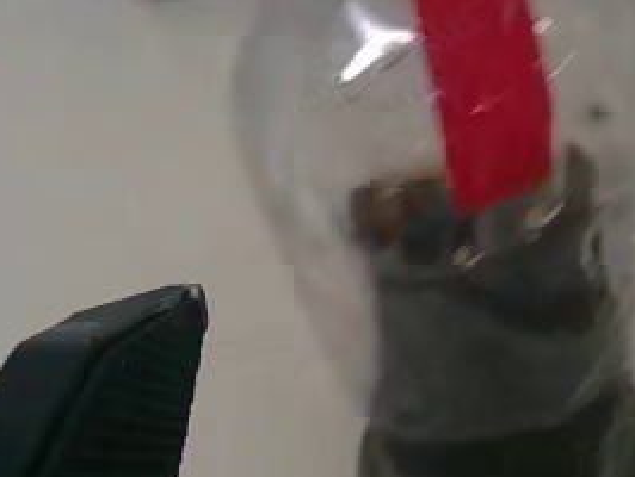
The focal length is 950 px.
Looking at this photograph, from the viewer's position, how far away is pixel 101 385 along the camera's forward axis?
0.077 meters

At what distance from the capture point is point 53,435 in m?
0.070

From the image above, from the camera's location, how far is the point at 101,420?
7.6cm

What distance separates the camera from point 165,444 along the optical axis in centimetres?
9.0

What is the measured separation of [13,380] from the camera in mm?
76
